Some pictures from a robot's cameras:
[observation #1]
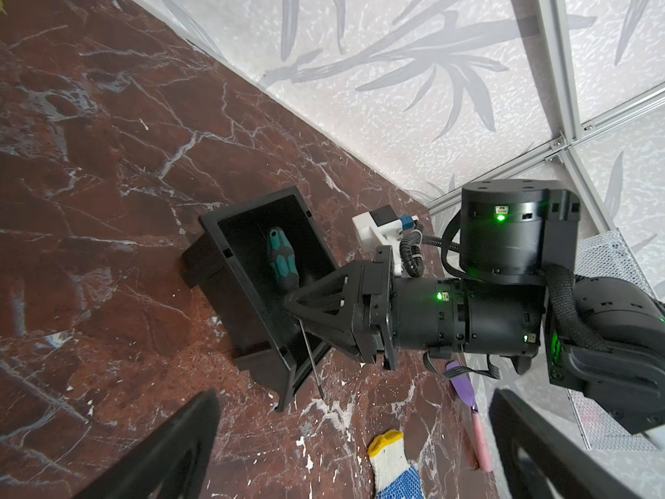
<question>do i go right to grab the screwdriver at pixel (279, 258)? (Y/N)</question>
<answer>N</answer>
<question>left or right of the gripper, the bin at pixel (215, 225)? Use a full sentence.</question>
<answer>Compared with the jaws, the bin at pixel (215, 225) is off to the left.</answer>
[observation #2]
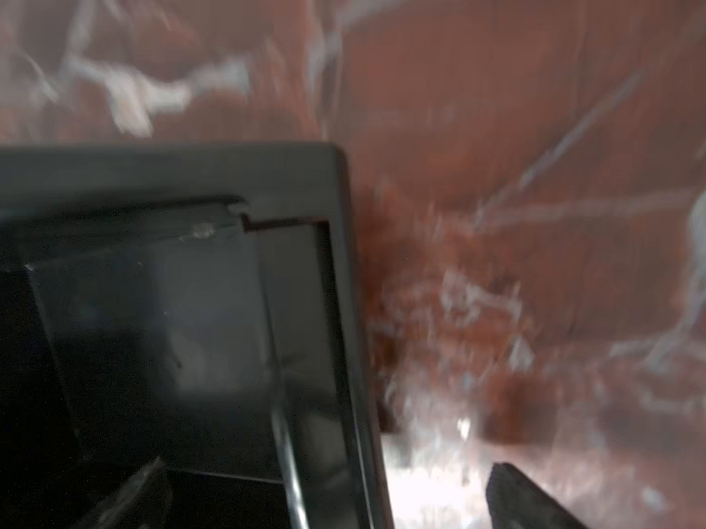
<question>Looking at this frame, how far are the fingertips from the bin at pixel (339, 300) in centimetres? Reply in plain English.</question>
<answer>Straight-line range from the fingertips to the bin at pixel (339, 300): 5.0 centimetres.</answer>
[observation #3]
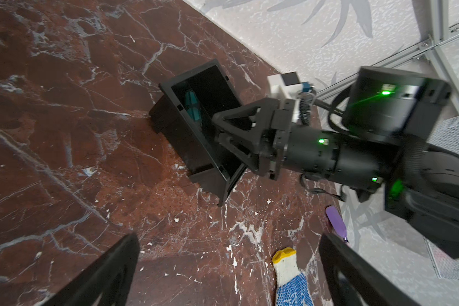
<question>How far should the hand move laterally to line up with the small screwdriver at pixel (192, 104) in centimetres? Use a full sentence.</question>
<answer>Lining my fingers up with the small screwdriver at pixel (192, 104) takes a sideways move of 5.8 centimetres to the left.</answer>
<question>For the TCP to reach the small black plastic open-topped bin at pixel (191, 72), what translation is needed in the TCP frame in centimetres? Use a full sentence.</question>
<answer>The TCP reaches the small black plastic open-topped bin at pixel (191, 72) after a tool-frame translation of 5.1 centimetres to the left, 4.7 centimetres up and 21.9 centimetres forward.</answer>
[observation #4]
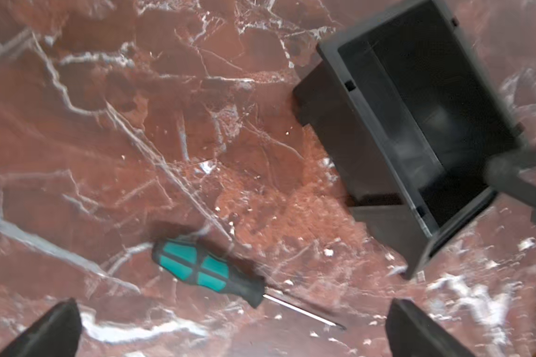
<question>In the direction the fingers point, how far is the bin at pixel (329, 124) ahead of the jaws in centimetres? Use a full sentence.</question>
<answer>Counting only the direction the gripper points, the bin at pixel (329, 124) is ahead of the jaw tips by 17.5 centimetres.</answer>
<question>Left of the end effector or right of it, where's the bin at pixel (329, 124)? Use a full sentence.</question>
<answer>To line up with the bin at pixel (329, 124), the gripper must shift right.</answer>
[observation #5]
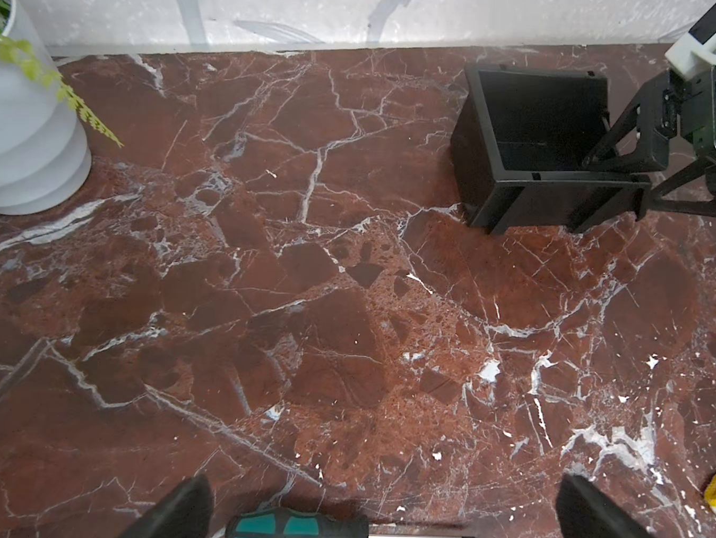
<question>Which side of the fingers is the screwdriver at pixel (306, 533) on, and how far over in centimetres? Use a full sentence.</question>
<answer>I need to move sideways to line up with the screwdriver at pixel (306, 533), and the move is 4.5 centimetres to the left.</answer>
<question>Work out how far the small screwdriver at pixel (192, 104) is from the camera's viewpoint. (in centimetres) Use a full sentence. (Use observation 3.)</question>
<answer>The camera sees the small screwdriver at pixel (192, 104) at a depth of 32.1 centimetres.</answer>
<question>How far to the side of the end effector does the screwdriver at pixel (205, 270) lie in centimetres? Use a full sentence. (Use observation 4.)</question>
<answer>To line the gripper up with the screwdriver at pixel (205, 270), it needs to move 1.8 centimetres to the left.</answer>
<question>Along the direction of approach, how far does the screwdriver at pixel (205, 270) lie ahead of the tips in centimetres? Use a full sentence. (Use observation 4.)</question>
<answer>For the fingertips to be even with the screwdriver at pixel (205, 270), the arm must advance 9.9 centimetres.</answer>
